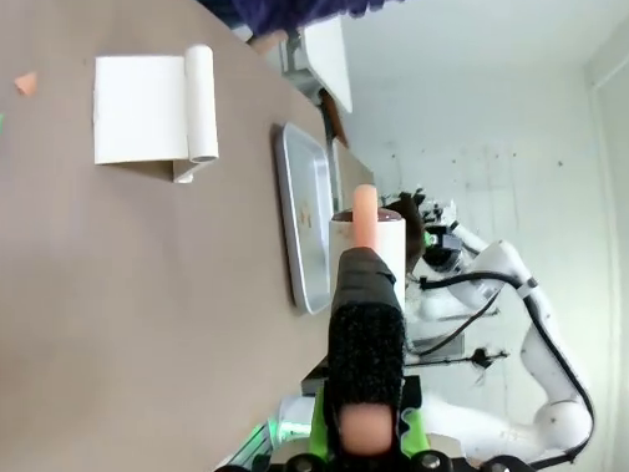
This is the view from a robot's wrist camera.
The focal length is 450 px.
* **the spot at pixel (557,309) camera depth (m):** 3.42
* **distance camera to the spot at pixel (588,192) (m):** 3.35
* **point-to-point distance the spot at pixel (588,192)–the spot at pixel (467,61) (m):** 1.52
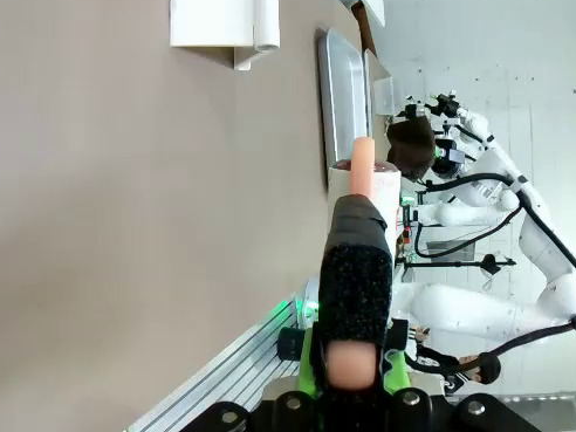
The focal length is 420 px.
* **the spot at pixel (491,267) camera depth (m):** 2.52
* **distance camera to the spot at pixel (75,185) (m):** 0.29
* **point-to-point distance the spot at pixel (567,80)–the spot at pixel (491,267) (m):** 2.02
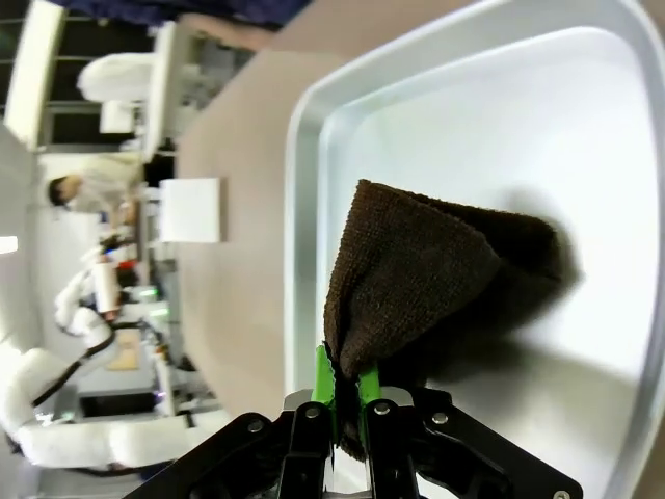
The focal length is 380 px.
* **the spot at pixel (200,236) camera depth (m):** 0.60
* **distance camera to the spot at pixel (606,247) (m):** 0.14
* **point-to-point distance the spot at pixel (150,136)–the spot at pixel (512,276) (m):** 2.01
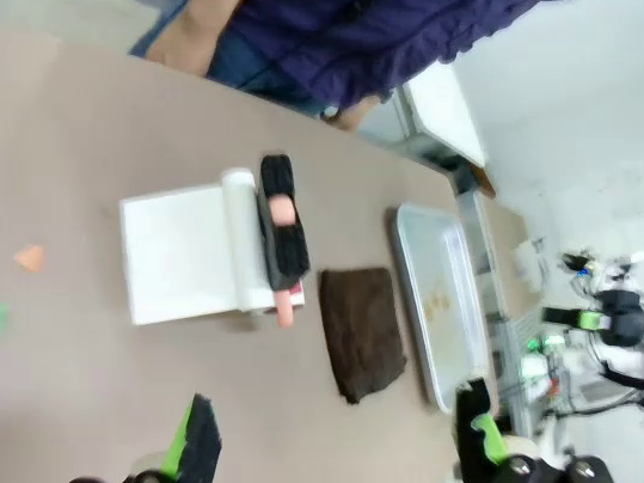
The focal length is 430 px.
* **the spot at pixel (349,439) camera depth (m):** 0.48
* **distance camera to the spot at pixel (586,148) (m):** 3.15
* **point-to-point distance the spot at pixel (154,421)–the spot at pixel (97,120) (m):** 0.26
